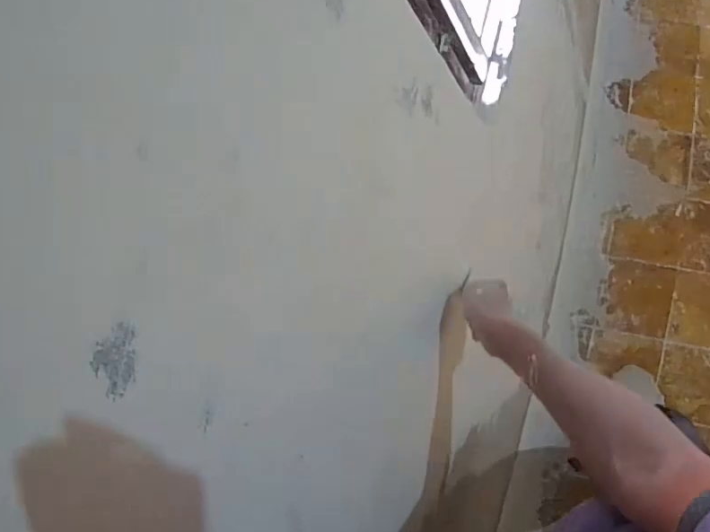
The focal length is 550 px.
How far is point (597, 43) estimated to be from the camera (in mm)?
1480

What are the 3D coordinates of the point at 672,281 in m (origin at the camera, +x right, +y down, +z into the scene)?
(0.831, 0.040, 1.281)

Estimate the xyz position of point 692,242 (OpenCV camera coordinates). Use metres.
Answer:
(0.895, -0.065, 1.273)

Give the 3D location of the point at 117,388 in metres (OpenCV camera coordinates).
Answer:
(-0.127, 0.064, 0.269)

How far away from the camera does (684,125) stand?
1340 mm

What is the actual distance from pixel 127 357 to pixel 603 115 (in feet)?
4.976

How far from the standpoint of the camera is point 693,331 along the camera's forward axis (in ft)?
4.010

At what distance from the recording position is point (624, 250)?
135.7 centimetres

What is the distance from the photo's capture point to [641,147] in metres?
1.375

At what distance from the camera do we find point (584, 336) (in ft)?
4.482

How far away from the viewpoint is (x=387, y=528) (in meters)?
0.644

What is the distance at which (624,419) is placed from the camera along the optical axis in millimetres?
390

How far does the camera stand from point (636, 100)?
1408 mm
